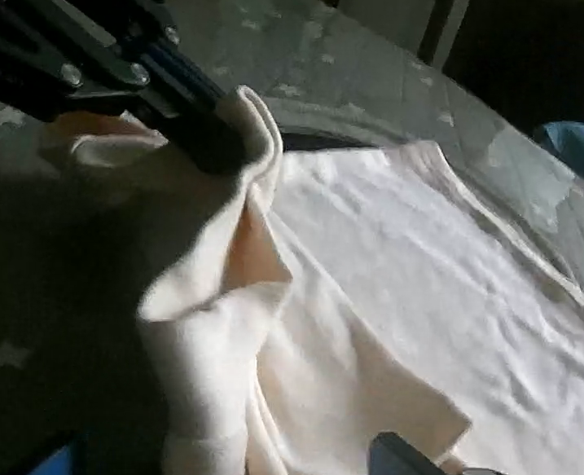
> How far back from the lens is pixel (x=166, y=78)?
Approximately 199 millimeters.
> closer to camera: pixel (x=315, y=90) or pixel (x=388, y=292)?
Pixel (x=388, y=292).
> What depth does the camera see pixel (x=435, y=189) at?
Approximately 428 millimeters.
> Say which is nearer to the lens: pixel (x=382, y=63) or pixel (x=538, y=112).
Pixel (x=382, y=63).
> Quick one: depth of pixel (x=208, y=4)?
Approximately 706 millimeters.
